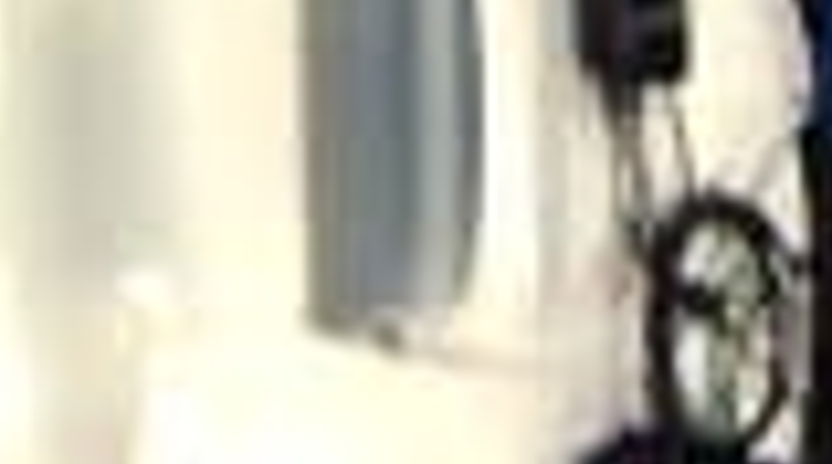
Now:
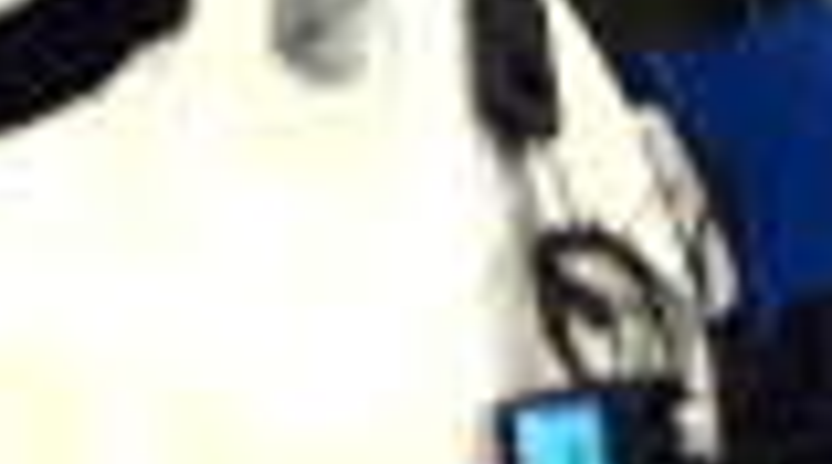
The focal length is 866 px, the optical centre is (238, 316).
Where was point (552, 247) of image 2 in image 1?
[667, 244]
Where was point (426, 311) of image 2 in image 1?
[515, 369]
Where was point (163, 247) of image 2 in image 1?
[175, 428]
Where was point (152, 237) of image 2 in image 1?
[159, 419]
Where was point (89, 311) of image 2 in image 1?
out of view
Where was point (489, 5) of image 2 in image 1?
out of view
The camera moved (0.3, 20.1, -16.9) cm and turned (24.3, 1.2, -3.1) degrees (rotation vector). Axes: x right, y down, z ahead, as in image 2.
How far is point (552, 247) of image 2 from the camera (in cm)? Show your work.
In image 1: (667, 244)
Lens distortion: too large to triangulate
Depth ≈ 60.2 cm
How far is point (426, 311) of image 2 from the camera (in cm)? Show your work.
In image 1: (515, 369)
Lens distortion: too large to triangulate
Depth ≈ 53.0 cm
